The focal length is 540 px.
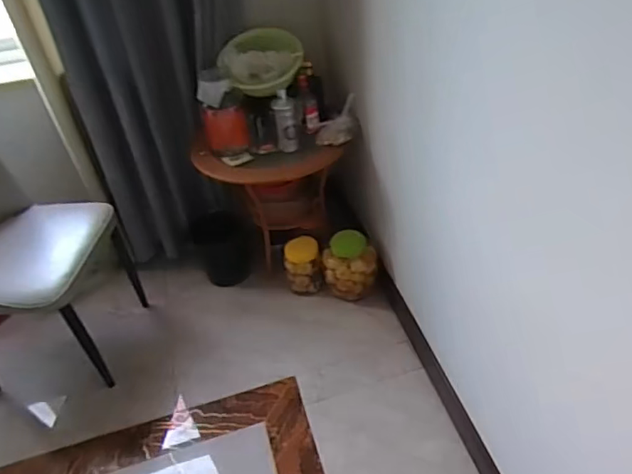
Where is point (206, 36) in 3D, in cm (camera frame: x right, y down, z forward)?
(-35.4, -64.7, 177.3)

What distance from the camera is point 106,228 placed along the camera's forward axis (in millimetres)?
1787

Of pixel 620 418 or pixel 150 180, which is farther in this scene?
pixel 150 180

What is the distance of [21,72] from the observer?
2195mm

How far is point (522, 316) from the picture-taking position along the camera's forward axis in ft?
4.036

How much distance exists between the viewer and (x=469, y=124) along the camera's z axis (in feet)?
4.231

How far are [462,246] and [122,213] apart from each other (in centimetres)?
125.1

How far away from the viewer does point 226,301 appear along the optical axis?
209.5 centimetres

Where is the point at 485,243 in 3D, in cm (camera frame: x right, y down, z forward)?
(41.3, 1.5, 130.0)

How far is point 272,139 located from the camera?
5.970 ft

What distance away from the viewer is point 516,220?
121.5 cm

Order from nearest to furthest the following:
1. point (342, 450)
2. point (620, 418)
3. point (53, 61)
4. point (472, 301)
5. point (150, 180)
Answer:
1. point (620, 418)
2. point (472, 301)
3. point (342, 450)
4. point (53, 61)
5. point (150, 180)

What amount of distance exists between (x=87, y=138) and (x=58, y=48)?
29.1cm

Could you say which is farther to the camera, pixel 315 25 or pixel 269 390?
pixel 315 25

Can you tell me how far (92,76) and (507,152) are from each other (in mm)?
1288

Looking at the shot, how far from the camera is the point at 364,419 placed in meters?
1.536

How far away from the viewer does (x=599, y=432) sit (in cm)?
107.3

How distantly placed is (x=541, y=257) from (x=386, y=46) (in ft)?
2.256

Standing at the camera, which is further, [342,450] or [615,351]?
[342,450]

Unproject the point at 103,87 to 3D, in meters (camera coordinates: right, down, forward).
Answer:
(-0.674, -0.475, 1.763)

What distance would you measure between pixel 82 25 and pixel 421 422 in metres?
1.518

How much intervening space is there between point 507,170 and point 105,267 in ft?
4.678

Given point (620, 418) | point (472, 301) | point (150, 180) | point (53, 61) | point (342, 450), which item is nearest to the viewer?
point (620, 418)
